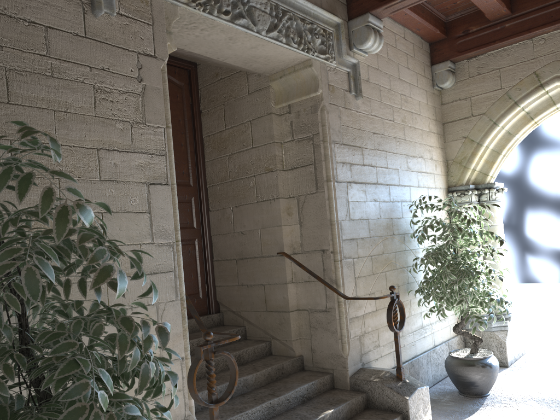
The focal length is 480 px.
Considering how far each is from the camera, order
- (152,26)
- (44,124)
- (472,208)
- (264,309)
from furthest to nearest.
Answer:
(472,208) > (264,309) > (152,26) > (44,124)

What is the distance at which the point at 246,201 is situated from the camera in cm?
369

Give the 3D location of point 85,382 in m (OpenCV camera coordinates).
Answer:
(-0.39, 0.30, 0.97)

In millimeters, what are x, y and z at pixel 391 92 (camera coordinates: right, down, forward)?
(939, -1174, 4067)

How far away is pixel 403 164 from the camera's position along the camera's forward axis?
4111 mm

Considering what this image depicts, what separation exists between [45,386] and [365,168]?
9.73 ft

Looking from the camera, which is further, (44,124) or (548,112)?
(548,112)

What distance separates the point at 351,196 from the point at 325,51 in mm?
1015

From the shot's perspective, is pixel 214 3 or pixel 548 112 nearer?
pixel 214 3

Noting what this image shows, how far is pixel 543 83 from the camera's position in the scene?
13.9ft

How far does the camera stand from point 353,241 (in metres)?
3.42

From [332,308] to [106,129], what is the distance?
6.29ft

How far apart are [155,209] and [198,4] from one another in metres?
1.12

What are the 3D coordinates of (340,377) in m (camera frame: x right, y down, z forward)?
(0.41, 0.98, 3.28)

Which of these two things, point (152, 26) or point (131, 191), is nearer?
point (131, 191)

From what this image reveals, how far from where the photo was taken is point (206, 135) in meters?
3.96

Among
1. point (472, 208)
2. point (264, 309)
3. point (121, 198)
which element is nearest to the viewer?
point (121, 198)

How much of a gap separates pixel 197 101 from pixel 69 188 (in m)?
3.13

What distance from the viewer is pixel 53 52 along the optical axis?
6.27 ft

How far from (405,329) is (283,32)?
7.93 ft

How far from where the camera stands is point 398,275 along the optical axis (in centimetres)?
389

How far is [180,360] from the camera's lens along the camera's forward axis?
2.24 meters

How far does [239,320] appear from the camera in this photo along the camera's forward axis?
382cm
